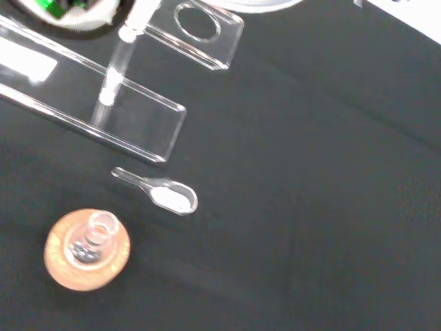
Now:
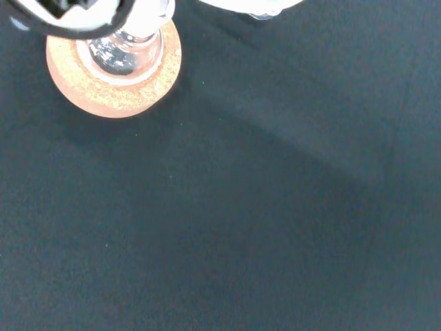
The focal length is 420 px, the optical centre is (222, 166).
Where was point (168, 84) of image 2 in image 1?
[121, 265]
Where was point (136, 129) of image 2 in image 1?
[102, 296]
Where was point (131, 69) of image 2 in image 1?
[97, 259]
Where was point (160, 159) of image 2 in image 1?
[118, 316]
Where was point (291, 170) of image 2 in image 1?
[214, 314]
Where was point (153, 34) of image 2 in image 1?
[109, 237]
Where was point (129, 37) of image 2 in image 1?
[95, 243]
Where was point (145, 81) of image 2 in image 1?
[106, 264]
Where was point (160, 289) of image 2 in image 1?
out of view
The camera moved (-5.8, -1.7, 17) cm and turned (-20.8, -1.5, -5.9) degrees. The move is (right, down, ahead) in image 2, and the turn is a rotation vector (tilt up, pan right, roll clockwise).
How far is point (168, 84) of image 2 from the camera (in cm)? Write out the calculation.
Match in image 1: (121, 265)
Lens distortion: small
Corrected for the turn = (121, 265) rotated by (20.8, 1.5, 5.9) degrees = (132, 100)
Disparity in x = 132 - 168 = -36 px
Pixels from centre = 132 - 222 = -90 px
Depth = (focal length * move right - pixels from centre * move ahead) / disparity = (420 * (-5.8) - (-90) * 17) / (-36) = (-2436 - (-1530)) / (-36) = -906 / (-36) = 25.2 cm
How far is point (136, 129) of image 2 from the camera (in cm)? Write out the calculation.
Match in image 1: (102, 296)
Lens distortion: small
Corrected for the turn = (102, 296) rotated by (20.8, 1.5, 5.9) degrees = (114, 128)
Disparity in x = 114 - 136 = -22 px
Pixels from centre = 114 - 222 = -108 px
Depth = (focal length * move right - pixels from centre * move ahead) / disparity = (420 * (-5.8) - (-108) * 17) / (-22) = (-2436 - (-1836)) / (-22) = -600 / (-22) = 27.3 cm
